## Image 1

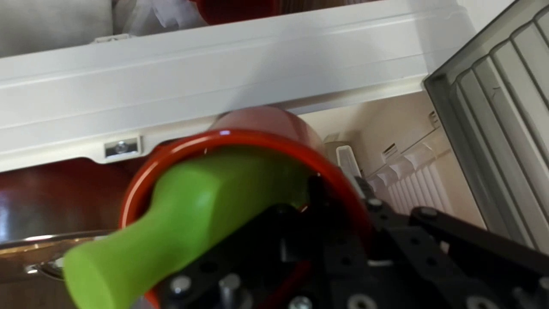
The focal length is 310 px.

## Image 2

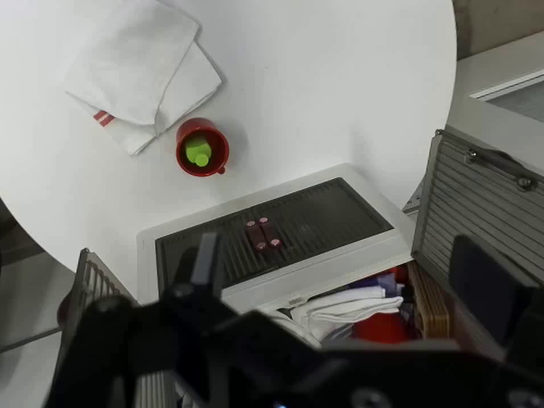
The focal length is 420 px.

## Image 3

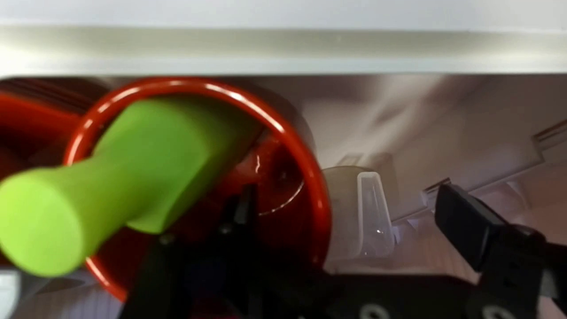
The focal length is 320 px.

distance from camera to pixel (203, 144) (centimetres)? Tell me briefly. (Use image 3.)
Estimated at 10.9 cm.
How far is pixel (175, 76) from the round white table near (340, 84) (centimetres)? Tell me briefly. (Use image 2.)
Roughly 30.6 cm in a straight line.
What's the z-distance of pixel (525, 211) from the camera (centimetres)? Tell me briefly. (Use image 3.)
17.1 cm from the camera.
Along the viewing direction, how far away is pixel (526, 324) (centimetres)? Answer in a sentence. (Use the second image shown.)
It's roughly 9.9 cm from the lens.
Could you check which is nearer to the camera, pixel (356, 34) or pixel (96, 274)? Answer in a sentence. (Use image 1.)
That would be pixel (96, 274).
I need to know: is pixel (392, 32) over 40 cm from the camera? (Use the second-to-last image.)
yes
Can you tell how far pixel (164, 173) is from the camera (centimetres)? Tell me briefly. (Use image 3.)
Close to 10.2 cm.
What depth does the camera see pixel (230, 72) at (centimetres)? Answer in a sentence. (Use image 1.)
It's roughly 18.1 cm from the lens.
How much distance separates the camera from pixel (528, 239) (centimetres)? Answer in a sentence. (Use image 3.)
I'd estimate 11.2 cm.
